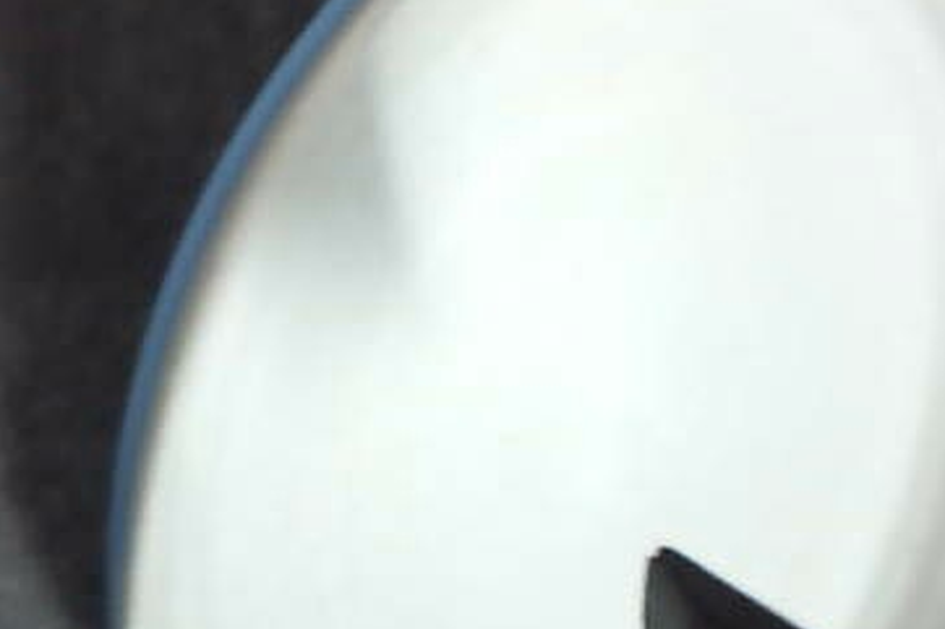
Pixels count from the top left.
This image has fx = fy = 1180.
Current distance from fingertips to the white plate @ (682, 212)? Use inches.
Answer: 3.9 inches
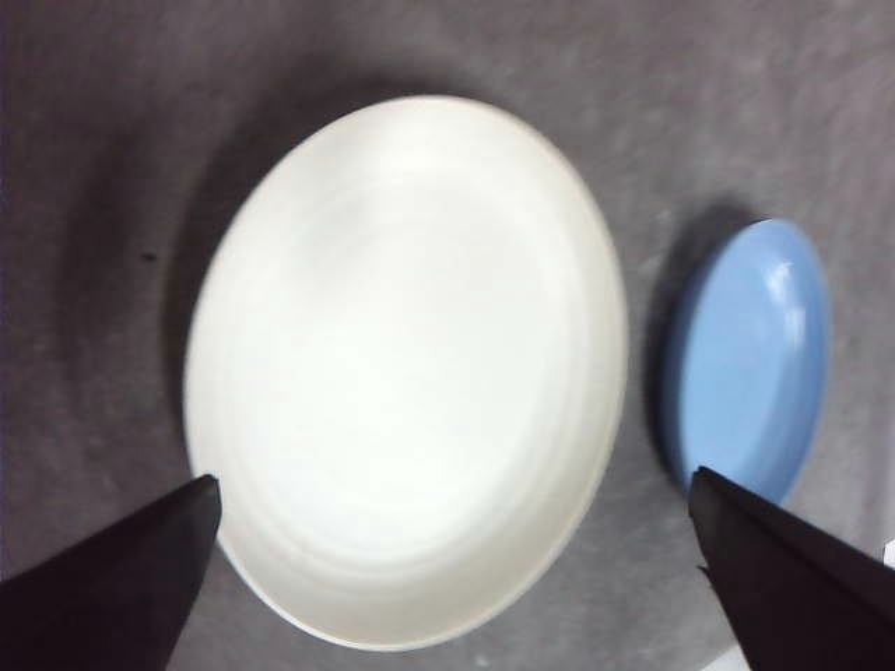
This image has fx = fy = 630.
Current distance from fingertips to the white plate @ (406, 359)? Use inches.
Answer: 5.3 inches
